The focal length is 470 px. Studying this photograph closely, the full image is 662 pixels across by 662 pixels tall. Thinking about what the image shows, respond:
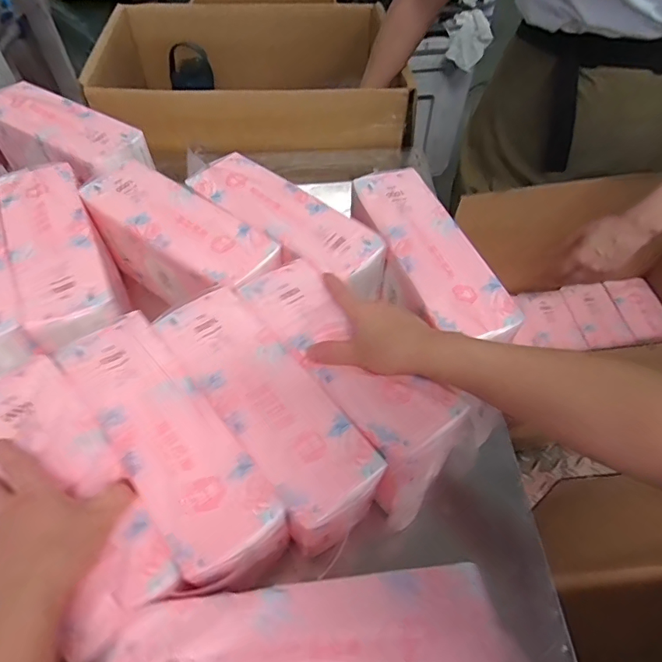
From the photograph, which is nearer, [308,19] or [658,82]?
[658,82]

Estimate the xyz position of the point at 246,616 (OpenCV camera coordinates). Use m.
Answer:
(-0.059, 0.197, 0.324)

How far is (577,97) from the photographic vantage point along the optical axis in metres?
0.634

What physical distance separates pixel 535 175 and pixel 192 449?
0.663 meters

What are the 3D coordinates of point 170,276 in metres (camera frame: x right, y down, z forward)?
(-0.194, -0.066, 0.572)

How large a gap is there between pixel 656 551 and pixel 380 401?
0.662 metres

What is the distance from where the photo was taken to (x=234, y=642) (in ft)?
1.037

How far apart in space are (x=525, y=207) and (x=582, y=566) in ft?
1.885

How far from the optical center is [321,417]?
0.414 metres

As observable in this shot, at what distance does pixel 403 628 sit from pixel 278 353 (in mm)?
243

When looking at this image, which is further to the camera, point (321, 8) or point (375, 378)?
point (321, 8)

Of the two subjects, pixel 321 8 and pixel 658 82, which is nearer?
pixel 658 82

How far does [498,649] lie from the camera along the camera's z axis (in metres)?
0.313

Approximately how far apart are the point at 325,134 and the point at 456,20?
99.2 centimetres

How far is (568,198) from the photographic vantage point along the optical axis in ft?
2.303

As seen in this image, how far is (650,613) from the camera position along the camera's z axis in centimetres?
71.3

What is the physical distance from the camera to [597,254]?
699mm

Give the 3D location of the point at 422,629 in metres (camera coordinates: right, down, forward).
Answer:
(0.063, 0.206, 0.324)

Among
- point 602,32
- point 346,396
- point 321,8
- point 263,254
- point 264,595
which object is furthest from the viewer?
point 321,8

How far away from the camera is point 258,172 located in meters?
0.600

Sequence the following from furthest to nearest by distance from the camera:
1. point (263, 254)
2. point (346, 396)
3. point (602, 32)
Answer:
point (602, 32), point (263, 254), point (346, 396)

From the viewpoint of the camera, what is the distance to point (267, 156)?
85.9cm

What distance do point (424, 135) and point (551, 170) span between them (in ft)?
4.073
